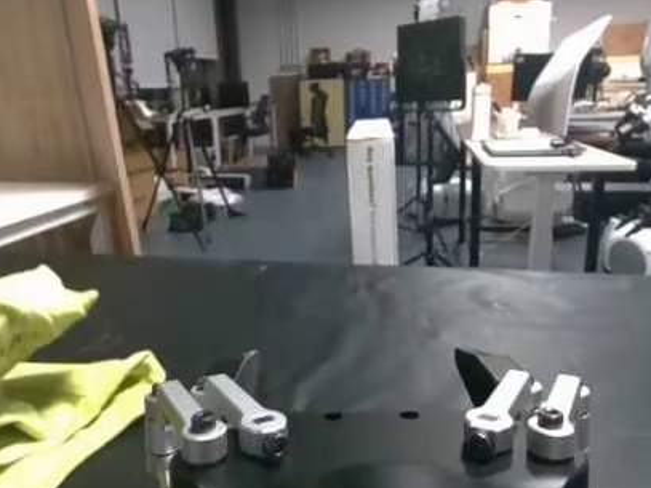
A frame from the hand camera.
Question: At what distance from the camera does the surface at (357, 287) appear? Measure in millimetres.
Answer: about 592 mm

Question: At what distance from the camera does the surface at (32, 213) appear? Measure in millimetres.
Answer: about 1137 mm

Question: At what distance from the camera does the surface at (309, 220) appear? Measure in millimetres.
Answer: about 4076 mm

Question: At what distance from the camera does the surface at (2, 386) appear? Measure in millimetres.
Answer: about 391 mm

